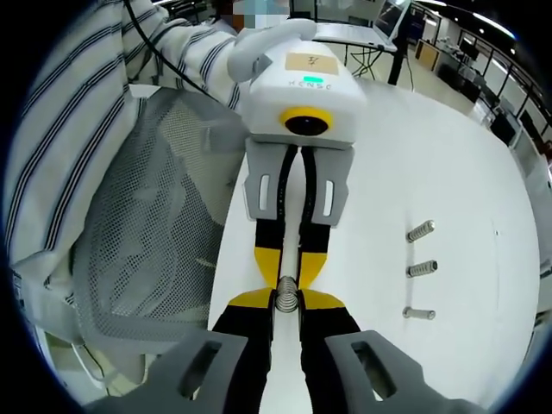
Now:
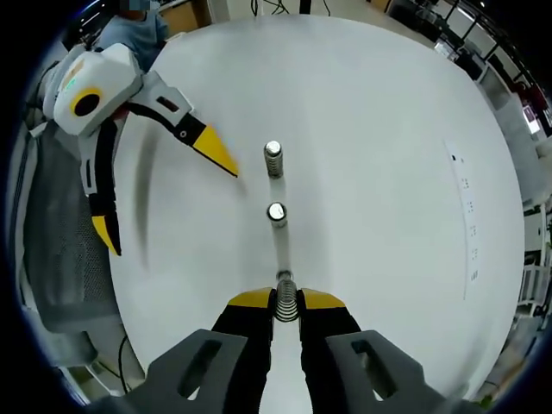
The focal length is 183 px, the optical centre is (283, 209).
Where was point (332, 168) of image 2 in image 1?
[438, 239]
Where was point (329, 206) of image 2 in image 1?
hidden
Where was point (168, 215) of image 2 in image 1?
hidden
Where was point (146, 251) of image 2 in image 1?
hidden
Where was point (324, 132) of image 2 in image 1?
[434, 212]
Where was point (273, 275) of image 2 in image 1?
[402, 310]
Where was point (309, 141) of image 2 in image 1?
[427, 218]
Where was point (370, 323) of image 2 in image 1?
[442, 346]
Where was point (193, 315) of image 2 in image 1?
hidden
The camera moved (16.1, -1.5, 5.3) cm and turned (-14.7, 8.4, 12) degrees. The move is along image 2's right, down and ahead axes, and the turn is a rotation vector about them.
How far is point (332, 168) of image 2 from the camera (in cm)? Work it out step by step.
Same point in image 1: (438, 239)
Lens distortion: too large to triangulate
Estimated depth ≈ 19.5 cm
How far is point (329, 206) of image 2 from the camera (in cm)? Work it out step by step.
Same point in image 1: hidden, so can't triangulate
Estimated depth ≈ 18.8 cm
